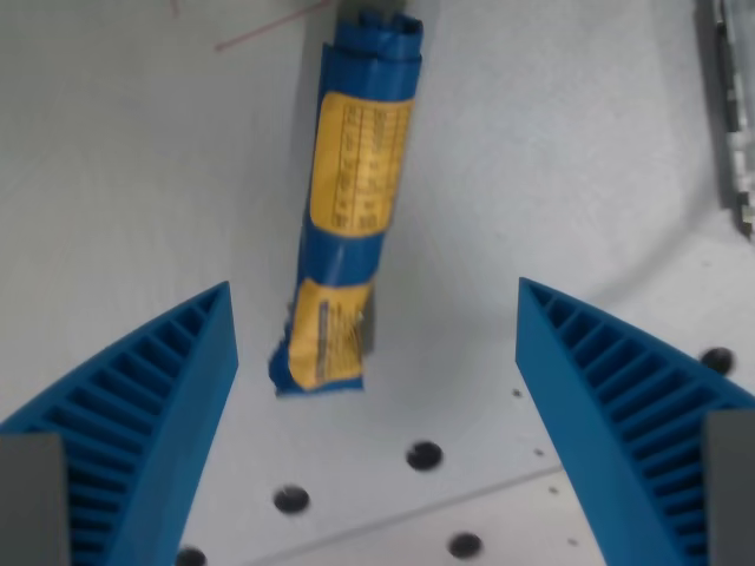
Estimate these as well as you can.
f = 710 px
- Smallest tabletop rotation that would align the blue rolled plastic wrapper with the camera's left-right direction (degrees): 81 deg
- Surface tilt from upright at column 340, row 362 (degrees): 64 deg
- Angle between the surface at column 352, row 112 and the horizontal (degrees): 23 deg
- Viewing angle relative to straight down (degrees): 25 deg
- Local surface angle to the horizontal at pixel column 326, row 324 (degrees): 7 deg
